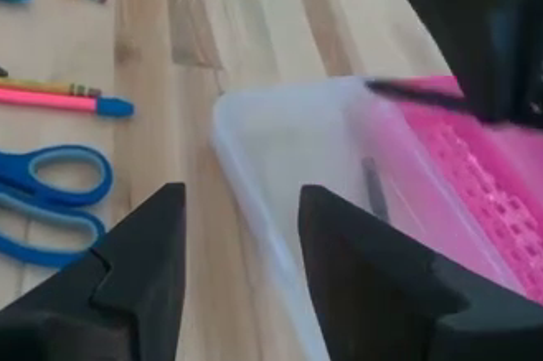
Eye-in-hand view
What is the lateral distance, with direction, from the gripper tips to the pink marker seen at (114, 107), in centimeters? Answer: left: 6.2cm
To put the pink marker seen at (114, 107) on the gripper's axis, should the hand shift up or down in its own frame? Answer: down
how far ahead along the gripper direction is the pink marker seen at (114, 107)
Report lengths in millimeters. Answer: 228mm
